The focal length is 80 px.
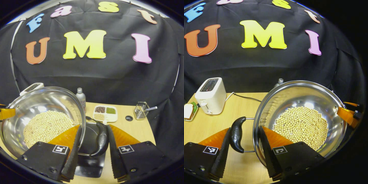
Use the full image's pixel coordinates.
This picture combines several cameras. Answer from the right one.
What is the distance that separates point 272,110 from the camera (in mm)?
197

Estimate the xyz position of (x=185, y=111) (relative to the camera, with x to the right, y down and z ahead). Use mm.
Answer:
(-501, 137, 236)

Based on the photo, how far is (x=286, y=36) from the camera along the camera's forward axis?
0.499 m

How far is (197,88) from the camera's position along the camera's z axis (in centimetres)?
46.6

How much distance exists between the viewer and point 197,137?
19.0cm

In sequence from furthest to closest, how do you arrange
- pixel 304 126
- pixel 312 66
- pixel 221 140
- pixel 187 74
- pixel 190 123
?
pixel 312 66
pixel 187 74
pixel 190 123
pixel 304 126
pixel 221 140

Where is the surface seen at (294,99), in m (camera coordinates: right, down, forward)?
(0.055, 0.023, 0.232)

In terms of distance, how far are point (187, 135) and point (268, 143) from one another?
457 mm

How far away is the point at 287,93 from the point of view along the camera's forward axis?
0.209m

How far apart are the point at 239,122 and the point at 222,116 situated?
327 mm

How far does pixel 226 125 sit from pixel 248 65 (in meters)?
0.486

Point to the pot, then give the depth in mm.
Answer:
[299, 120], 208 mm

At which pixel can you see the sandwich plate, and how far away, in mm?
(188, 112), 242 mm

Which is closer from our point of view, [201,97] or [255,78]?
[201,97]

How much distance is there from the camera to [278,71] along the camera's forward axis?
26.07 inches

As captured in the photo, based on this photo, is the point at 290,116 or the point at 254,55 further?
the point at 254,55

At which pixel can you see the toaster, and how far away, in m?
(210, 96), 0.276 m

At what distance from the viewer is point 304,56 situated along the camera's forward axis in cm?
64.2

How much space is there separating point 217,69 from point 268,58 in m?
0.399

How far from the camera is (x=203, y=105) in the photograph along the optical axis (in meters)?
0.251
